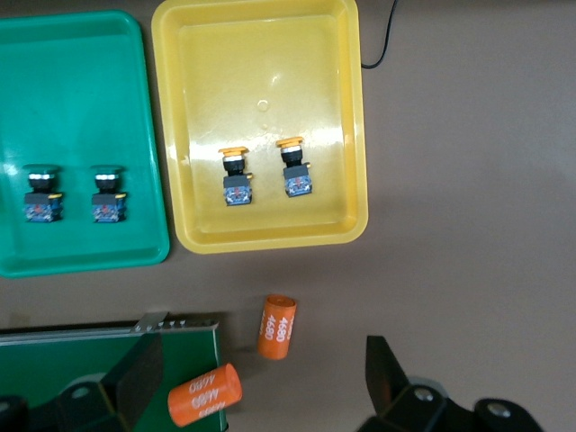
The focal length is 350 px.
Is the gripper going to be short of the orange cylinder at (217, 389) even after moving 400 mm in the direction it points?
Nope.
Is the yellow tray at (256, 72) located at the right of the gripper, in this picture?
Nope.
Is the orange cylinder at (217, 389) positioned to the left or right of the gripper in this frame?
Left.
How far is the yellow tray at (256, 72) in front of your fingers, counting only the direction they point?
Approx. 34.1 cm.
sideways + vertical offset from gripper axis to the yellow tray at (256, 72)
Left by 3.2 cm, up by 22.1 cm.
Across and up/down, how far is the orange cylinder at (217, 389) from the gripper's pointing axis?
Left by 8.1 cm, down by 19.3 cm.
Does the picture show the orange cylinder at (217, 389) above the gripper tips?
Nope.
